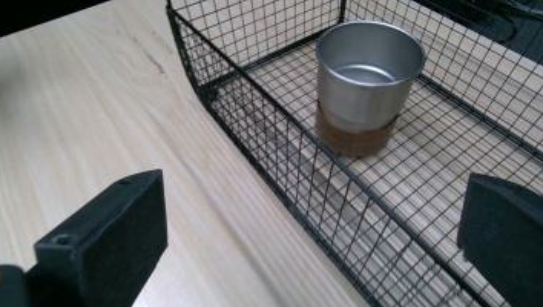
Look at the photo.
What's the spatial distance between the spot at pixel <290, 155> and the cup at <367, 74>? A rough figure will do.
Just about 98 mm.
What's the spatial distance between the spot at pixel <342, 257> and the spot at pixel <525, 135>? A rough figure will do.
Just about 212 mm.
What's the spatial distance between the spot at pixel <451, 102> and the spot at pixel <203, 198>? A rough figure will do.
Just about 259 mm.
What's the spatial distance between the spot at pixel <86, 25> and the spot at pixel <367, 300>? A rough figure will do.
Just about 471 mm.
In terms of distance from the camera, does the cup at <367, 74> exceed the spot at pixel <367, 300>? Answer yes or no.
yes
Find how much deeper the spot at pixel <290, 155> is than the spot at pixel <342, 257> in this image. A rough figure will do.
The spot at pixel <290, 155> sits 59 mm further back.
Which is closer to the camera if you compare the spot at pixel <525, 135> and the spot at pixel <86, 25>?
The closer one is the spot at pixel <525, 135>.
